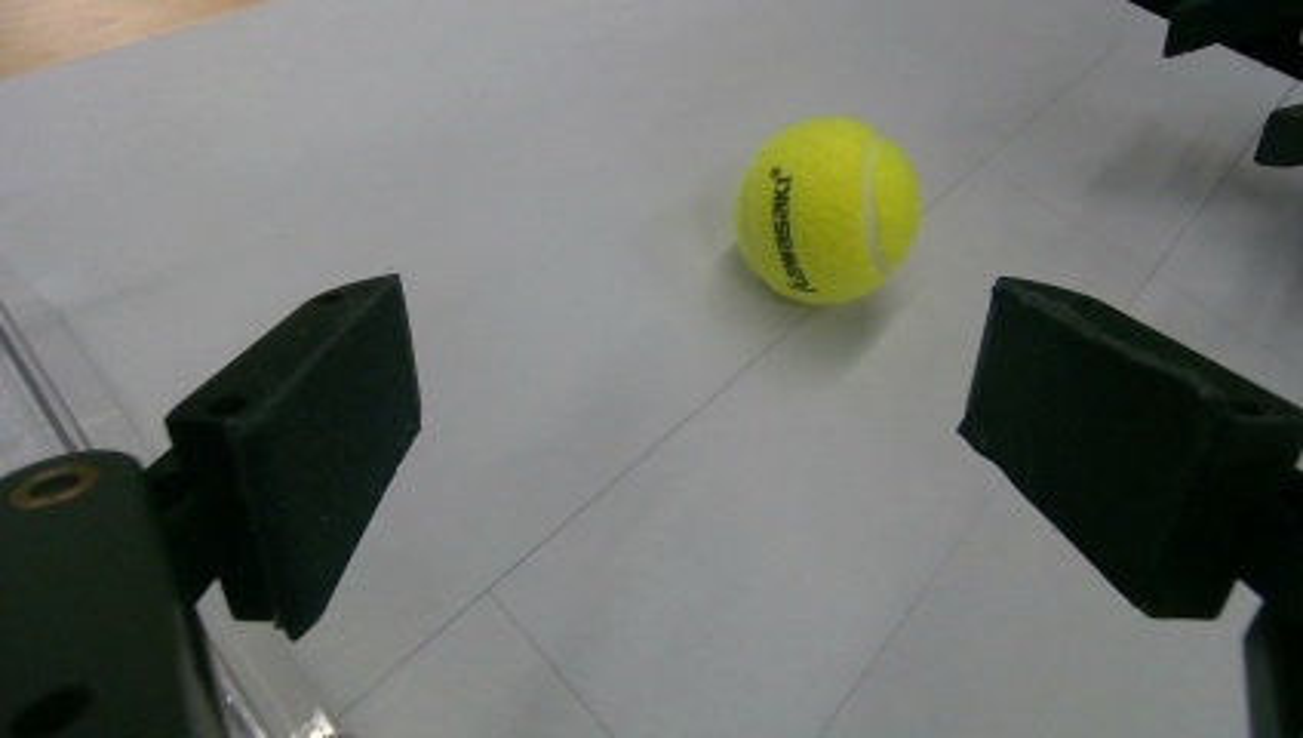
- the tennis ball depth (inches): 9
